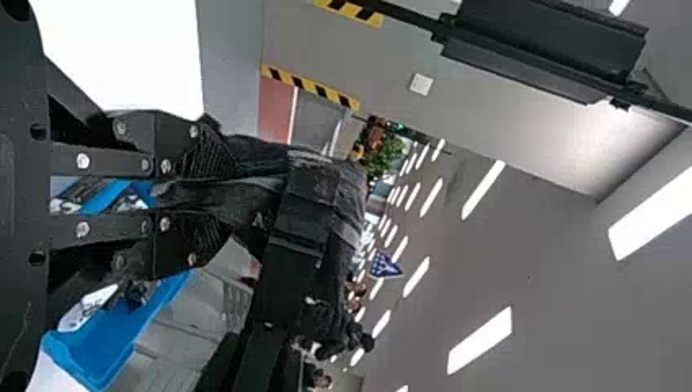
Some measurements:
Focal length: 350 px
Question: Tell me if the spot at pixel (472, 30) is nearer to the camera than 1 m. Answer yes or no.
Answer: no

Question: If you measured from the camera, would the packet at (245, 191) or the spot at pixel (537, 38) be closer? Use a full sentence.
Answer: Weighing the packet at (245, 191) against the spot at pixel (537, 38) for camera distance, the nearer is the packet at (245, 191).

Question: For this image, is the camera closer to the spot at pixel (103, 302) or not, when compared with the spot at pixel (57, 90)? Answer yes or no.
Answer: no

